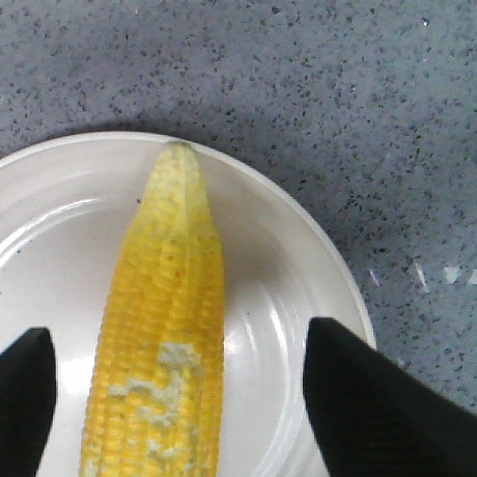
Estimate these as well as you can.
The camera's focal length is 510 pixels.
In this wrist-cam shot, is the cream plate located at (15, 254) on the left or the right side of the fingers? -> Left
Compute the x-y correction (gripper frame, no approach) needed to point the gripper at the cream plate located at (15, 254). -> Left: 7.0 centimeters, then down: 2.1 centimeters
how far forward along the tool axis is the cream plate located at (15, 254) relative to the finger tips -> 10.3 centimeters
